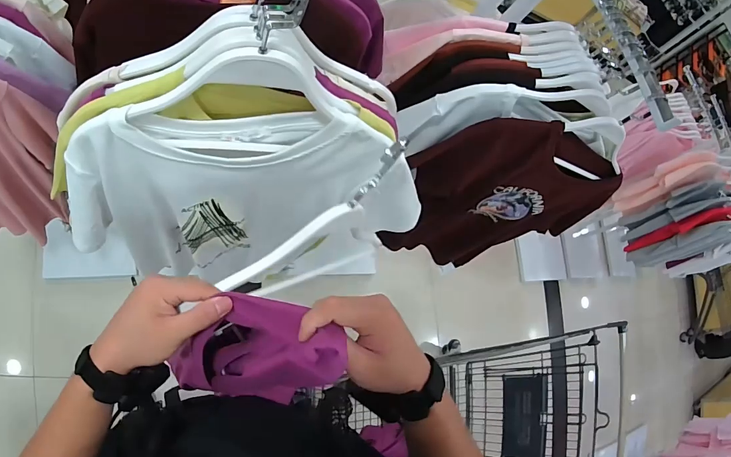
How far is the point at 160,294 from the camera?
0.319 m

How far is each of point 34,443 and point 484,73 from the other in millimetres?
758

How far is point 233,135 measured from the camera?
0.415m

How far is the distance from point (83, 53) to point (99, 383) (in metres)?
0.448

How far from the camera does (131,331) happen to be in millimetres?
305

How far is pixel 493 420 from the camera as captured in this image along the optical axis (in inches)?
45.68

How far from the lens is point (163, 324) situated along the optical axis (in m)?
0.313

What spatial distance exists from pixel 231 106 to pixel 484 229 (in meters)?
0.678

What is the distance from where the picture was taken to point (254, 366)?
35.7 centimetres

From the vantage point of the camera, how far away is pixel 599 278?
92.48 inches

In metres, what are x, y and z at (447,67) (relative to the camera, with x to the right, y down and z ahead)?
(0.140, -0.259, 0.617)

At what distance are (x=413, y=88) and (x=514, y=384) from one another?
2.975ft

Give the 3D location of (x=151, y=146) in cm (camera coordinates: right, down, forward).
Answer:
(-21.4, -9.0, 37.1)

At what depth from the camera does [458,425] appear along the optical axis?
0.374 m

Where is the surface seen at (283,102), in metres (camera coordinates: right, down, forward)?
(-0.083, -0.137, 0.420)

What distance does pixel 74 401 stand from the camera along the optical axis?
0.893 ft
